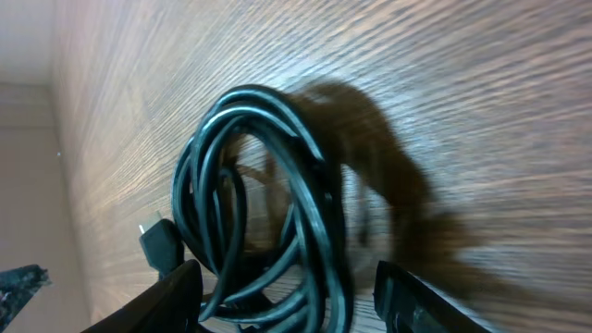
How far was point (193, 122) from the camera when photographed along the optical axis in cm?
19.9

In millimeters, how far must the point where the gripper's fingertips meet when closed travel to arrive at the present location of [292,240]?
32

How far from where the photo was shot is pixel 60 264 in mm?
704

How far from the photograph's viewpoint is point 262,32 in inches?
5.48

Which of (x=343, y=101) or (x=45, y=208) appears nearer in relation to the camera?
(x=343, y=101)

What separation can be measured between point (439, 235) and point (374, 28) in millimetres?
70

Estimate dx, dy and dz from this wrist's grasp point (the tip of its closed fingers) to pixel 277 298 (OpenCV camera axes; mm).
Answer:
(-8, 33, 58)

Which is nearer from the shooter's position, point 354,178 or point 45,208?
point 354,178

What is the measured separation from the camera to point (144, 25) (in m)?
0.242

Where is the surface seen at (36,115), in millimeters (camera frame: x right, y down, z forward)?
(-628, -125, 727)

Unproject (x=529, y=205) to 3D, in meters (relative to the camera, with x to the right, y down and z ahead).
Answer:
(0.059, 0.010, 0.074)

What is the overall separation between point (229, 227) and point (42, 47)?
727 mm

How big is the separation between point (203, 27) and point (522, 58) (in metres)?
0.161

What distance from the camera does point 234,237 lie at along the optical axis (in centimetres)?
14.3

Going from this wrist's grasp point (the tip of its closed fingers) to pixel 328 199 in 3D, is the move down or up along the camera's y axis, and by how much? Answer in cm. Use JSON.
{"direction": "up", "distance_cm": 2.4}

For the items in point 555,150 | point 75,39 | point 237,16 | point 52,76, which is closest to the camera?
point 555,150

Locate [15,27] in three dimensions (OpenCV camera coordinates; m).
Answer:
(-0.514, -0.257, 0.552)

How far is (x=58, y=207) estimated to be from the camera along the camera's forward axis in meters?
0.725

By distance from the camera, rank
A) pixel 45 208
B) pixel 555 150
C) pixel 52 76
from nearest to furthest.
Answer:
pixel 555 150, pixel 52 76, pixel 45 208

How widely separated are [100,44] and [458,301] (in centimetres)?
41.9

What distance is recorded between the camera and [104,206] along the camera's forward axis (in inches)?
17.26

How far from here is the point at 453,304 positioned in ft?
0.298

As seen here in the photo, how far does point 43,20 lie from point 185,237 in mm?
639

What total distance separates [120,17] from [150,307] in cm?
31.0

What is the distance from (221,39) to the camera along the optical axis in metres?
0.164

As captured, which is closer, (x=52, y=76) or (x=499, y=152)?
(x=499, y=152)

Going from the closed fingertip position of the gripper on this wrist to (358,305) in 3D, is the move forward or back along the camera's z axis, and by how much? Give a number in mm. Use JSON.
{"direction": "forward", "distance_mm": 23}
